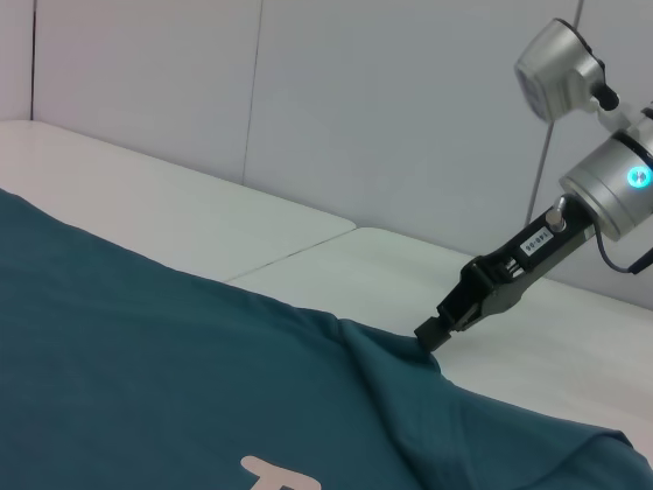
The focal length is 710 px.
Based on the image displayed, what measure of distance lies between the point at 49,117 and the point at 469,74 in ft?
2.194

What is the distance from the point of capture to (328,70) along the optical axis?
87.9 centimetres

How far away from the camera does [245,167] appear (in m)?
0.971

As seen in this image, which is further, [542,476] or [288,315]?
[288,315]

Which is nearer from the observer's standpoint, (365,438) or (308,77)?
(365,438)

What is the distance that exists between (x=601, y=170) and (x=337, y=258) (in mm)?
326

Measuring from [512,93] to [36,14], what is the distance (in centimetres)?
72.9

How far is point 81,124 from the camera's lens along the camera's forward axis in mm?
1089

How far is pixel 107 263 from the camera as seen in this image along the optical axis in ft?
2.023

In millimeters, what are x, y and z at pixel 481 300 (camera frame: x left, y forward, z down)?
(-110, 506, 40)

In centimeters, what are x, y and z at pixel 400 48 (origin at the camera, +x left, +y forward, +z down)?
(-8.6, 82.9, -23.0)

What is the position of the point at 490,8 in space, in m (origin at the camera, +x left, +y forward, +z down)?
(-0.178, 0.772, -0.257)

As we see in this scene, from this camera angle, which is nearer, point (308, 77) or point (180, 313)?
point (180, 313)

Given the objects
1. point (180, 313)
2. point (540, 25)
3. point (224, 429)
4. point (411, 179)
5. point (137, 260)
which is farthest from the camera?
point (411, 179)

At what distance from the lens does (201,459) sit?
0.384m

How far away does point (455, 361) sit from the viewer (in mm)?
559

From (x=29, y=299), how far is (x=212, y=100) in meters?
0.505

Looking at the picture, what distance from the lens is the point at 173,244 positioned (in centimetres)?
70.4

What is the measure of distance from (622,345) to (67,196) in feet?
1.931

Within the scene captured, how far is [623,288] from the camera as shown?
76.8cm

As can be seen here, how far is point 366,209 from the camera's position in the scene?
2.933 feet

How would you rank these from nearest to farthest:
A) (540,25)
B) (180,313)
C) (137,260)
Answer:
(180,313) < (137,260) < (540,25)

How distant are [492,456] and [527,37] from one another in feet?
1.625
